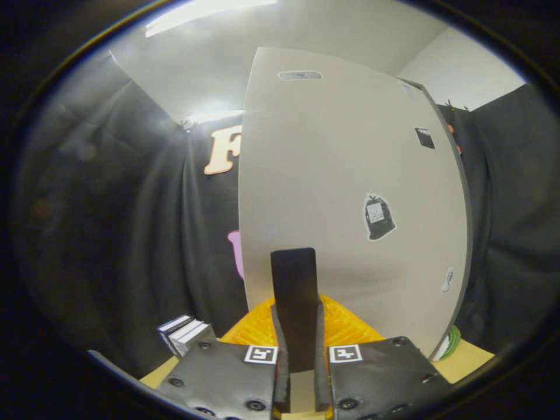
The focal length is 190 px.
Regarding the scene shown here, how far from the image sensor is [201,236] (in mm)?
920

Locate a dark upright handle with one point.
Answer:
(294,291)

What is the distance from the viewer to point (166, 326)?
0.378 metres

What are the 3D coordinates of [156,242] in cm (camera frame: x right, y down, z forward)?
(-57.9, 16.0, 73.8)

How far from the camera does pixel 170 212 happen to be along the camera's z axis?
2.817 feet

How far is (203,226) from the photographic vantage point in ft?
3.027

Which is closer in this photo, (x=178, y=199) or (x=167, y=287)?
(x=167, y=287)

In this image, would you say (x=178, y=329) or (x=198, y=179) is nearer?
(x=178, y=329)

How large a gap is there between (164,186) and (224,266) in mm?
540

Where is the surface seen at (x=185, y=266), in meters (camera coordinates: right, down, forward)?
(-0.533, 0.344, 0.924)

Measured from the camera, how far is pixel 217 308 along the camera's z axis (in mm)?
859

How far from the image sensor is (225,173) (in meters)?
0.927

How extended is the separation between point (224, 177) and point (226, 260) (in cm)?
47.1

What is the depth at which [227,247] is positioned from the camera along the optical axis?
0.890 meters

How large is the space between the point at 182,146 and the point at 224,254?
72.1 cm

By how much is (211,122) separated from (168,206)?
24.34 inches

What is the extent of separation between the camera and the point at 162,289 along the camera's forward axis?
0.704 m

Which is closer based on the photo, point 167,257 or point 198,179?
point 167,257
